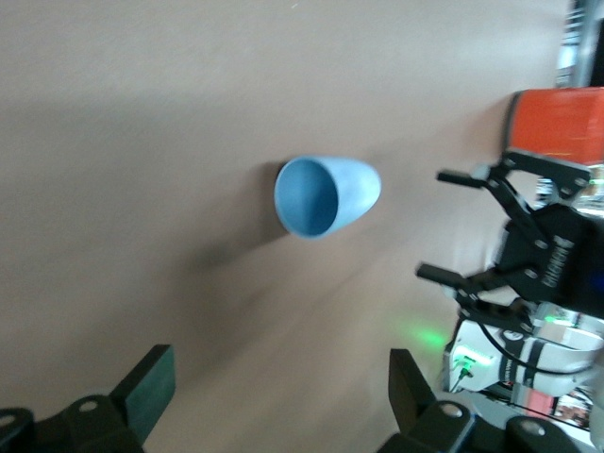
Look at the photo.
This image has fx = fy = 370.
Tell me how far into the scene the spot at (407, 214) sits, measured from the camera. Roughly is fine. 59 centimetres
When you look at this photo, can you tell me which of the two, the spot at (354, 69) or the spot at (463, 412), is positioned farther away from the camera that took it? the spot at (354, 69)
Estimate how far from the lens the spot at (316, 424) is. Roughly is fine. 51 centimetres
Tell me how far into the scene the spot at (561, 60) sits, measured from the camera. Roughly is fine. 118 centimetres
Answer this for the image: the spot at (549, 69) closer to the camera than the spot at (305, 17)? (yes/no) no
